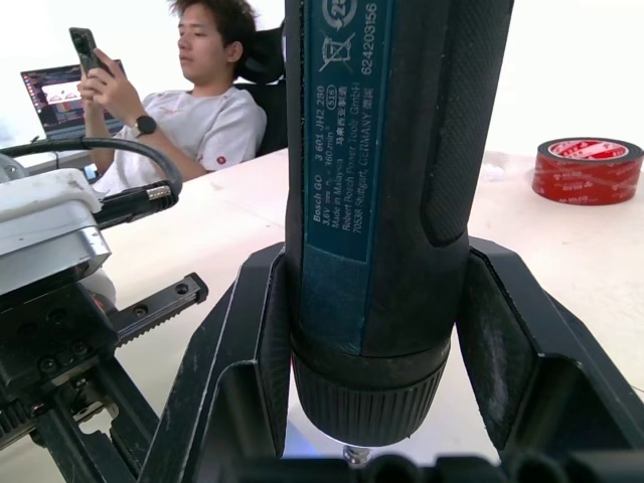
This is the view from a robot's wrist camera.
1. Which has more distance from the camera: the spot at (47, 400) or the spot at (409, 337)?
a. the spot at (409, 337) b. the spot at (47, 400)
b
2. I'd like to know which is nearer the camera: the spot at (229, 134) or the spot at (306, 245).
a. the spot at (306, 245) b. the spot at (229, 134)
a
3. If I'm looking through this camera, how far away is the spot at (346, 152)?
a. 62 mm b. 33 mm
a
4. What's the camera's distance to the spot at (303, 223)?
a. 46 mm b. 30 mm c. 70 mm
c
